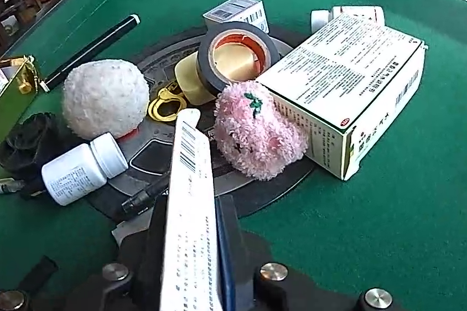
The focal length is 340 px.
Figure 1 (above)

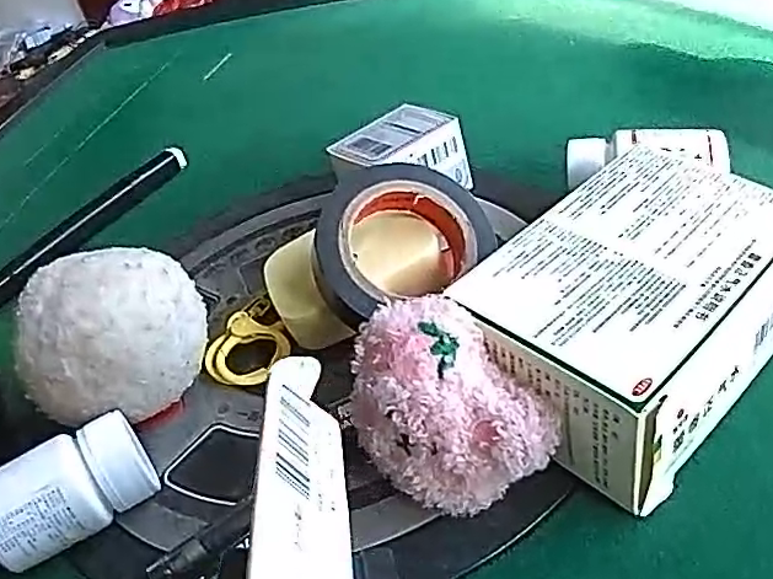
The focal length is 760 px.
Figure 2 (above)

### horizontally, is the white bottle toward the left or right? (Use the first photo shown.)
left

